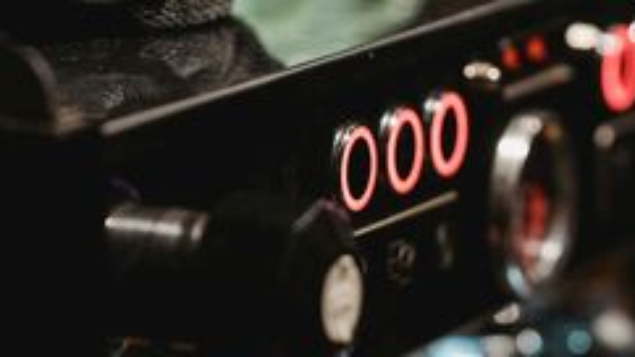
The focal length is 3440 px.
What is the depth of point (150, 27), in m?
1.167
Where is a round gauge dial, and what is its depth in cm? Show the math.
Pixel: (531, 203)
Opposite edges: (526, 297), (533, 114)
Size in the image = √((533 − 526)² + (297 − 114)²) = 183 px
True size ≈ 6.8 cm
Depth = focal length × true size ÷ size in the image = 3440 × 6.8 ÷ 183 = 127.8 cm
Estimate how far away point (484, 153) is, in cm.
123.0
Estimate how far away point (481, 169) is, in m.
1.234
